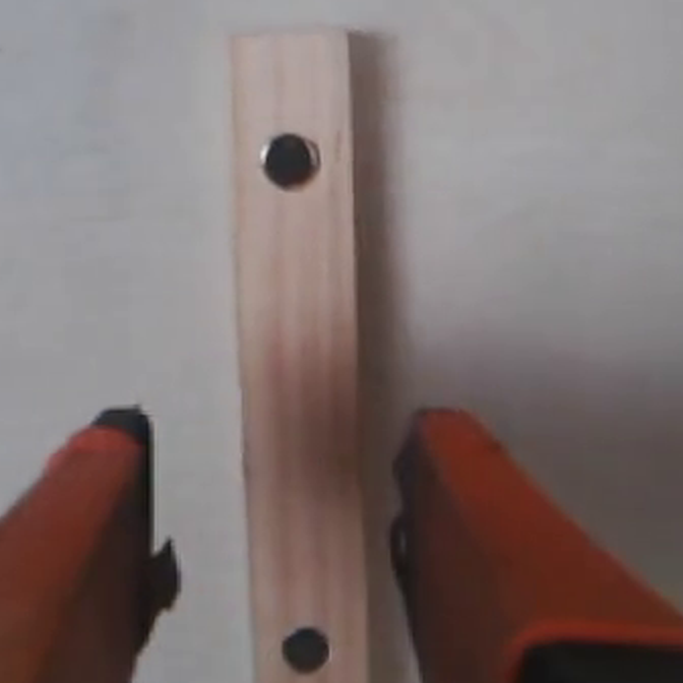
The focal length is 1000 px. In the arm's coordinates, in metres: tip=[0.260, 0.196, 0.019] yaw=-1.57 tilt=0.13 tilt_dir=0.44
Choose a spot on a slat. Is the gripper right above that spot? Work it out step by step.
Slat: at (295, 236)
Where the gripper would land: (292, 402)
Error right in the picture ~ -0.001 m
Error up in the picture ~ 0.023 m
Picture right, in the arm's axes = (cos(yaw), sin(yaw)) = (cos(-1.57), sin(-1.57)) = (0.001, -1.000)
Picture up, in the arm's axes = (-sin(yaw), cos(yaw)) = (1.000, 0.001)
Move = error right * picture right + error up * picture up = -0.001 * (0.001, -1.000) + 0.023 * (1.000, 0.001) = (0.023, 0.001) m
New position = tip + move = (0.260, 0.196) + (0.023, 0.001) = (0.283, 0.197) m
Distance to move = sqrt(0.023**2 + 0.001**2) = 0.023 m
Lined up (within 0.02 m)? 0.023 >= 0.02, so no
